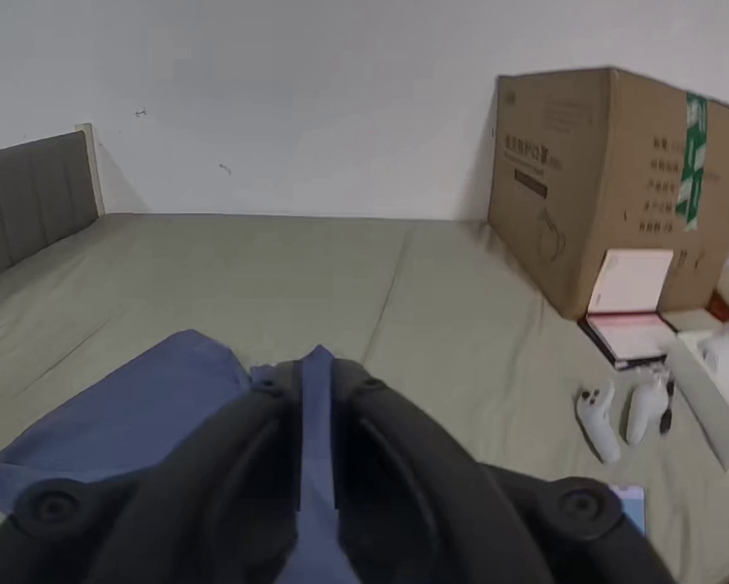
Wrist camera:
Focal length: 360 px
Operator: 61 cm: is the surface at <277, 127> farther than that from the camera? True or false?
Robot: True
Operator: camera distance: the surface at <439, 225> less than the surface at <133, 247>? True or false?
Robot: False
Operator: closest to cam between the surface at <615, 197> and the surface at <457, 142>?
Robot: The surface at <615, 197>
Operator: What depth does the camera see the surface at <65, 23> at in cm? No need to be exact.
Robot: 75 cm
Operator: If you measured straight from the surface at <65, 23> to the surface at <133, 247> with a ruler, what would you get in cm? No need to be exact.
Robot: 104 cm
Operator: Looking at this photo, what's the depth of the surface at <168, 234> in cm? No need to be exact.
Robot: 99 cm
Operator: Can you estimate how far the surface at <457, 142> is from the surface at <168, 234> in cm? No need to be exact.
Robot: 99 cm
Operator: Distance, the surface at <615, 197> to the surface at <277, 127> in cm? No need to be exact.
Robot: 98 cm
